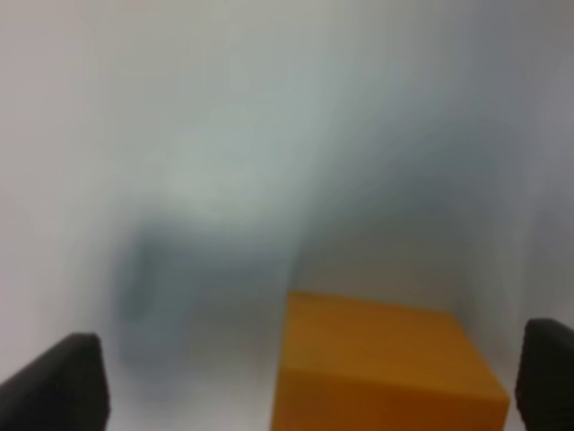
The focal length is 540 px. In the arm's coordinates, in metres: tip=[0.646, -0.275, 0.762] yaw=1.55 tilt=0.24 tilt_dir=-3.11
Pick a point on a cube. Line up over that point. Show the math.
Cube: pixel (385, 368)
Going straight down, the gripper lands at: (306, 357)
Error right in the image ≈ 0.016 m
Error up in the image ≈ 0.003 m
Image right, in the arm's axes = (cos(yaw), sin(yaw)) = (cos(1.55), sin(1.55)) = (0.021, 1.000)
Image up, in the arm's axes = (-sin(yaw), cos(yaw)) = (-1.000, 0.021)
Move = error right × image right + error up × image up = 0.016 × (0.021, 1.000) + 0.003 × (-1.000, 0.021) = (-0.003, 0.016) m
New position = tip + move = (0.646, -0.275) + (-0.003, 0.016) = (0.643, -0.259) m
Distance to move = √((-0.003)² + 0.016²) = 0.016 m
Lined up to begin with (within 0.02 m)? 0.016 < 0.02, so yes
